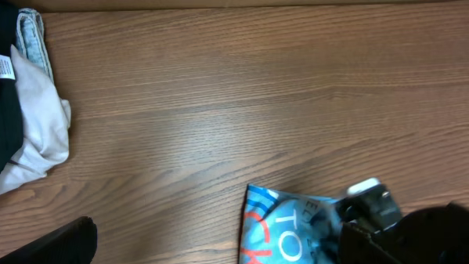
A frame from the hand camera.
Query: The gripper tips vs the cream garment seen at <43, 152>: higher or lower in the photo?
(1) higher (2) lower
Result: 2
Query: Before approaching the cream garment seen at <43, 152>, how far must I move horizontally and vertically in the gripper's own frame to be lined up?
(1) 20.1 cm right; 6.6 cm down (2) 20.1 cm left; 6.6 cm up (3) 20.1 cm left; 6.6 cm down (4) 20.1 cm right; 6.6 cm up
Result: 3
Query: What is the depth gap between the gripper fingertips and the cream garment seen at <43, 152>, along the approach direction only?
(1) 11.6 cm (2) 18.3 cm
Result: 2
